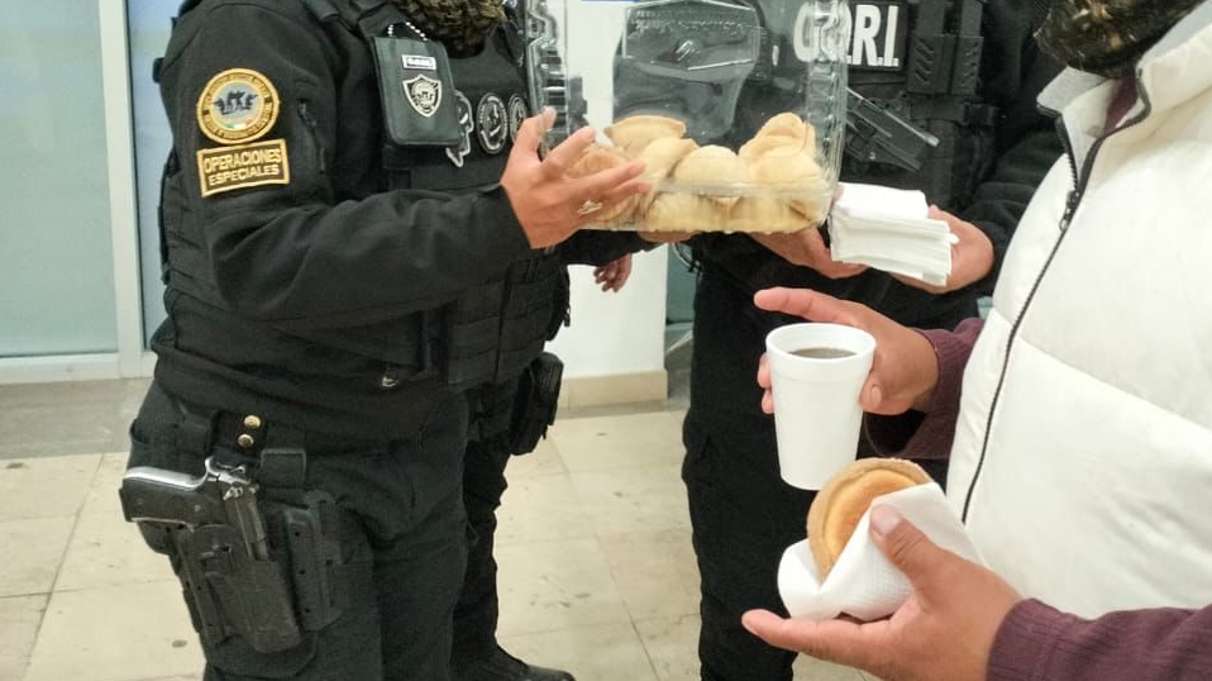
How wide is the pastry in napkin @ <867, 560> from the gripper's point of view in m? 0.11 m
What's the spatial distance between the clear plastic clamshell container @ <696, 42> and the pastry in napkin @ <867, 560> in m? 0.89 m
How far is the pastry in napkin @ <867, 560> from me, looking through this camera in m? 0.89 m
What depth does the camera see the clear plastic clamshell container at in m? 1.69 m
